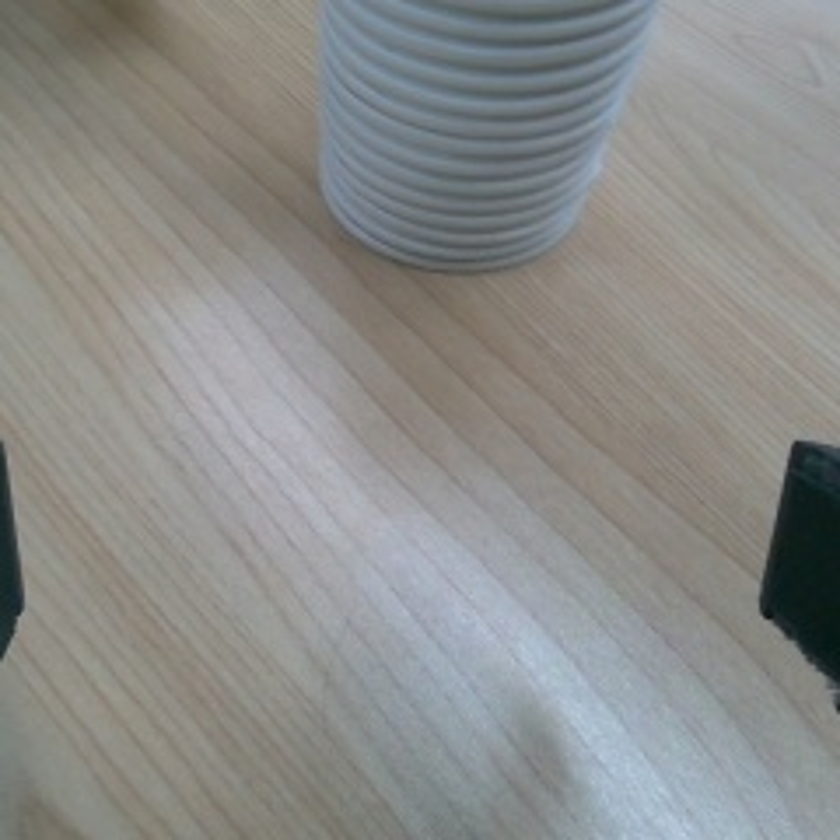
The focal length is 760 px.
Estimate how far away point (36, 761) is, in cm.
13.5
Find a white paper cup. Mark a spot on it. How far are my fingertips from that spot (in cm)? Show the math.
Where the fingertips would meet: pixel (380, 463), depth ≈ 11.2 cm
White paper cup: pixel (474, 85), depth ≈ 14.7 cm
Ahead = object depth - fingertip depth = 14.7 - 11.2 = 3.5 cm
Right of the fingertips ≈ 2.1 cm
Down from the fingertips ≈ -7.1 cm
Distance = sqrt(ahead^2 + right^2 + down^2) = sqrt(3.5^2 + 2.1^2 + (-7.1)^2) = 8.2 cm
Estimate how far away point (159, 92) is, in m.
0.23
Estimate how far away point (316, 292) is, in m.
0.19
